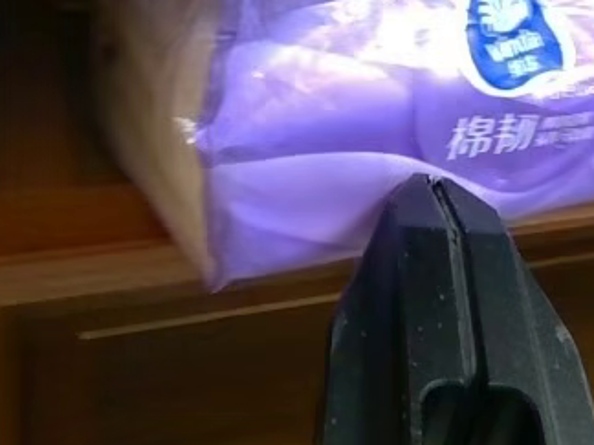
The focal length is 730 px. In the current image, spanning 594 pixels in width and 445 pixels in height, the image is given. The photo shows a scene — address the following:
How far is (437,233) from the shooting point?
0.091 metres

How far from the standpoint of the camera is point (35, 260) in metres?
0.129

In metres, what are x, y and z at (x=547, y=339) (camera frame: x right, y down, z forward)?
(0.027, 0.013, 0.076)

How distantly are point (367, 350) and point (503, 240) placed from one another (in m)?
0.027

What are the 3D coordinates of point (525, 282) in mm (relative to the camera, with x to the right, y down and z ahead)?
(27, 7, 83)

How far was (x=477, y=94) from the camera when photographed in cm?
10.7

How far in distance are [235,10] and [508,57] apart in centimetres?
4.2

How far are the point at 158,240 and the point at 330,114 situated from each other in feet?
0.143

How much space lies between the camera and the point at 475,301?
3.10 inches

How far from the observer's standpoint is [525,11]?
0.108 metres

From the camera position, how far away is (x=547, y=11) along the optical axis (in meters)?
0.111

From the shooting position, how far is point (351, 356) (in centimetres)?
7.7

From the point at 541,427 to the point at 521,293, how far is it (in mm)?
17

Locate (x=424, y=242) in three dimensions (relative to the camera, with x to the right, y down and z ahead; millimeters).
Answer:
(16, 2, 88)

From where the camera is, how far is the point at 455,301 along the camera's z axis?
78 mm

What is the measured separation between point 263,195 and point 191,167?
0.011 m

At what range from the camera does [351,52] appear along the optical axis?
10.3 centimetres
